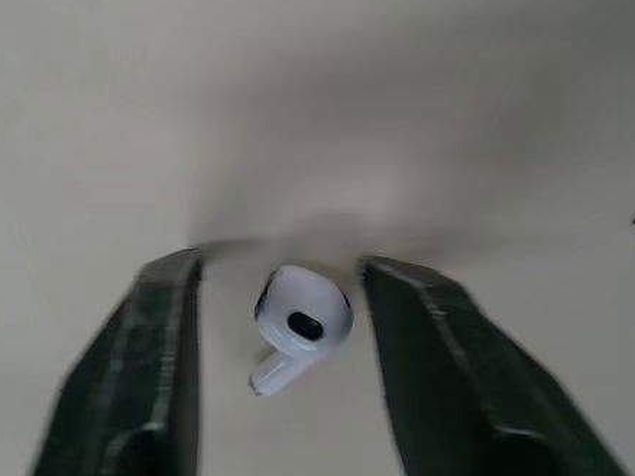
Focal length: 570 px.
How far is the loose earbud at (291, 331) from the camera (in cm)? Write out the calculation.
Real span ≈ 1.6 cm
Edges: (259, 329), (347, 335)
Span in the image = sqrt((347 - 259)^2 + (335 - 329)^2) = 88 px
Distance = focal length * real span / span in the image = 570 * 1.6 / 88 = 10.4 cm
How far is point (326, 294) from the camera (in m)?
0.104
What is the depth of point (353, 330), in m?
0.112
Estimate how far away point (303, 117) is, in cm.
9.7
